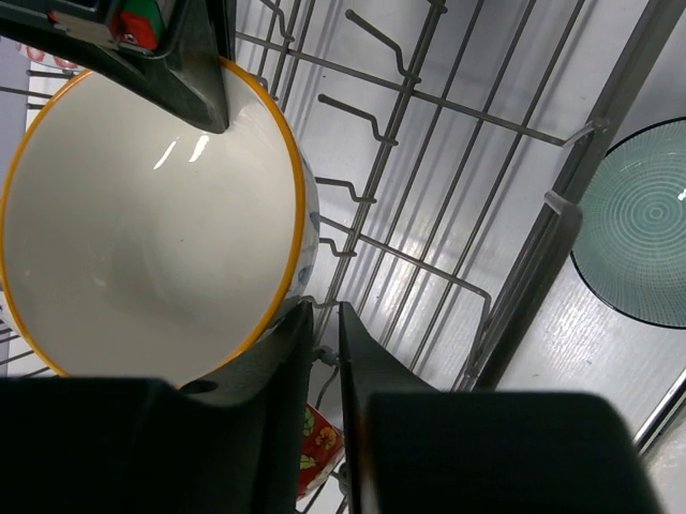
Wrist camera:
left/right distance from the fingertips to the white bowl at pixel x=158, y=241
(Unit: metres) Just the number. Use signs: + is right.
-0.071
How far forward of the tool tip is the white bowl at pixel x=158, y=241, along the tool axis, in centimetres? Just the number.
3.4
